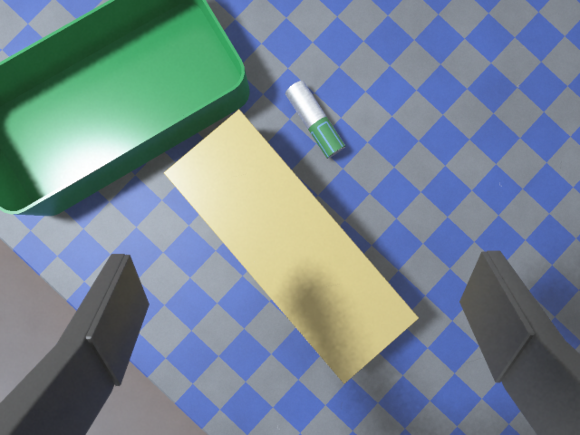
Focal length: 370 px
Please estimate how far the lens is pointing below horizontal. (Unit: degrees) 88
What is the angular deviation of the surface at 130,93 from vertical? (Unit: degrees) 90
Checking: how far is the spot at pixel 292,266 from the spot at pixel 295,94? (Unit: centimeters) 10.8
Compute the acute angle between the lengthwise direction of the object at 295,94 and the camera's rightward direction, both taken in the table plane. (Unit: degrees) 57
